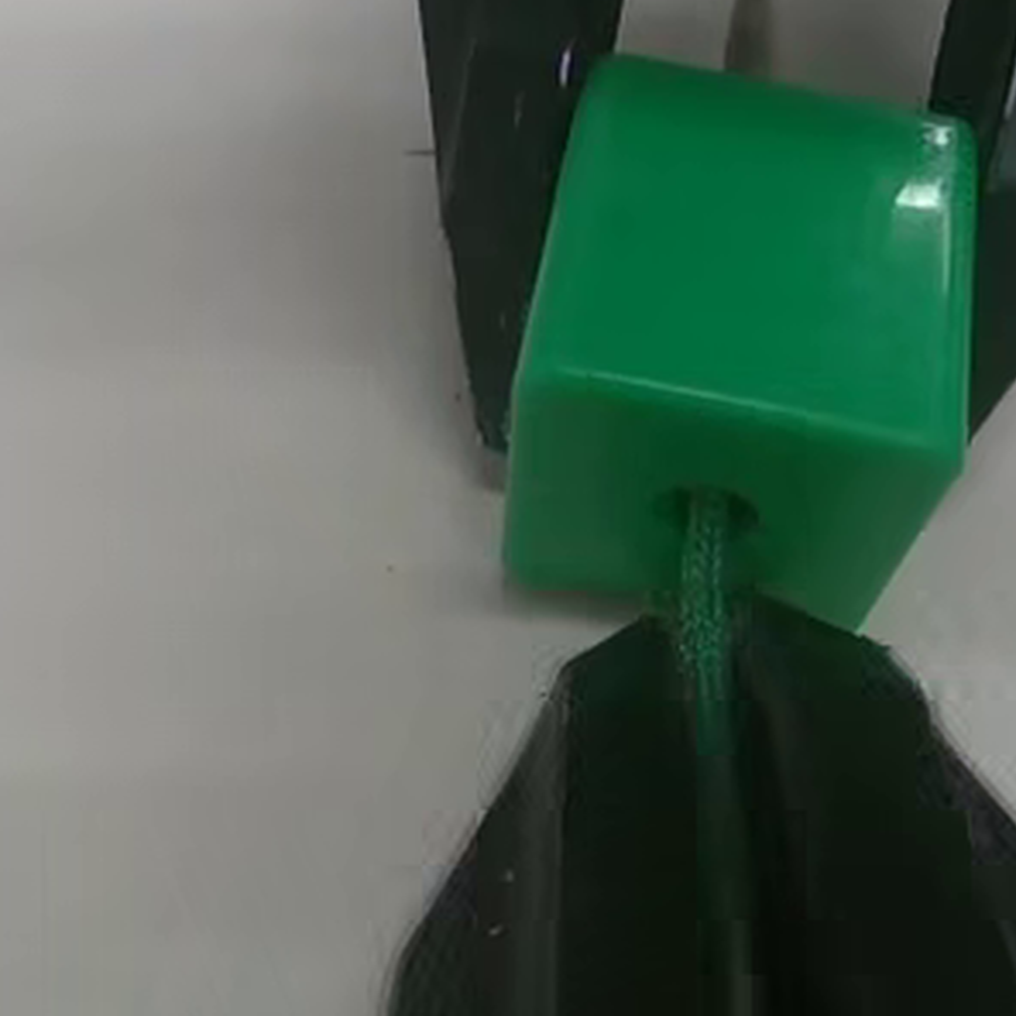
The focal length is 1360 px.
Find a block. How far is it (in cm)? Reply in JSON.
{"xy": [760, 259], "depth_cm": 9.5}
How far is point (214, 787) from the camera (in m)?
0.10
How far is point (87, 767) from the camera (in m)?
0.10
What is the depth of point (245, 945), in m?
0.10
